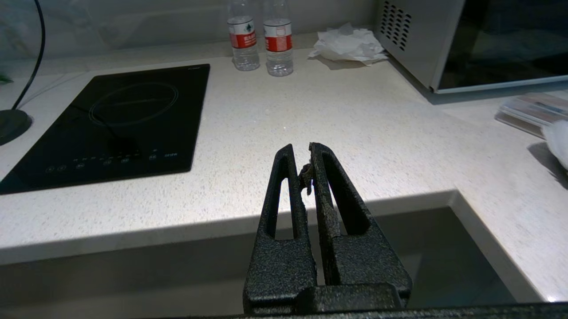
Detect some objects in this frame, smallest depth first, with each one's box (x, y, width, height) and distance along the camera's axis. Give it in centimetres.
silver microwave oven: [375, 0, 193, 93], 48.8 cm
clear plastic box: [495, 93, 73, 45], 48.9 cm
black induction cooktop: [0, 65, 210, 129], 56.6 cm
clear plastic water bottle: [264, 0, 29, 77], 62.8 cm
clear plastic water bottle: [227, 0, 33, 71], 66.0 cm
crumpled white tissue: [309, 23, 79, 43], 74.9 cm

